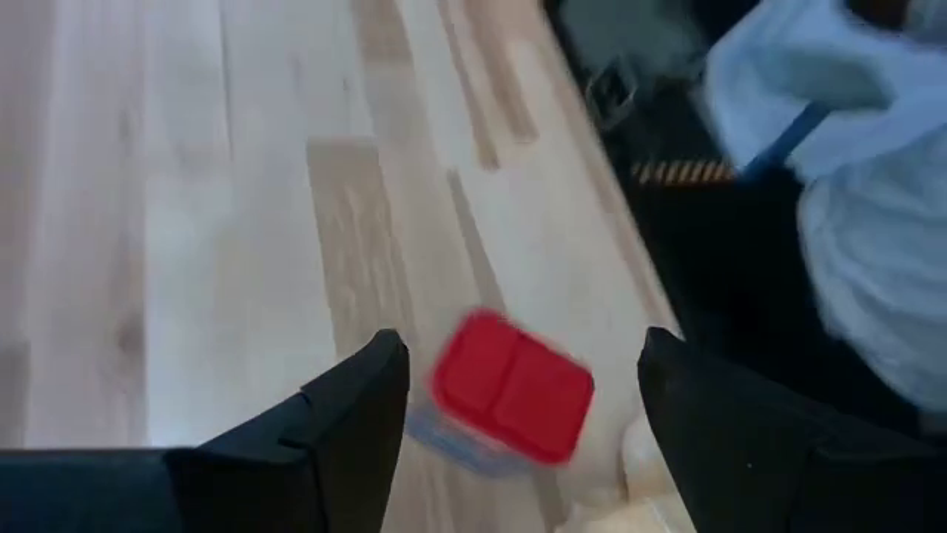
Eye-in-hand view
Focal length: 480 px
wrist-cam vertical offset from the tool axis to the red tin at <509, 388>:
0.056m down
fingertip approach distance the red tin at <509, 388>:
0.071m
